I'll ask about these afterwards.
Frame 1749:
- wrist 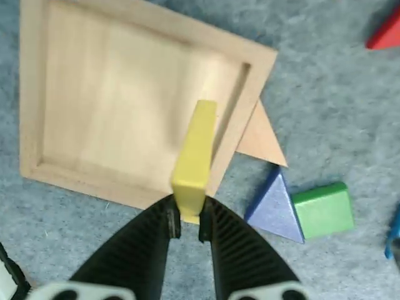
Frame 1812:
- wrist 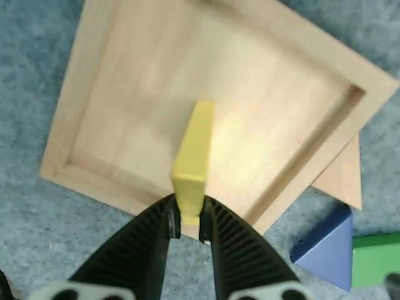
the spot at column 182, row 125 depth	5.3 inches
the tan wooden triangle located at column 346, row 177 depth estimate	5.4 inches
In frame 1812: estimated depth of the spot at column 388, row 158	5.6 inches
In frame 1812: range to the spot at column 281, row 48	4.6 inches
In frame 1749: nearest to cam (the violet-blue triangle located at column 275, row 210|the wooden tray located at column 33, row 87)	the wooden tray
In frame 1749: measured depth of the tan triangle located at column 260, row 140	6.4 inches
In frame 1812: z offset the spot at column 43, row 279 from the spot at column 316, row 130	2.4 inches
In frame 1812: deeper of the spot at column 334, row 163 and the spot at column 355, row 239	the spot at column 355, row 239
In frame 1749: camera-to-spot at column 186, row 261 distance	8.9 inches
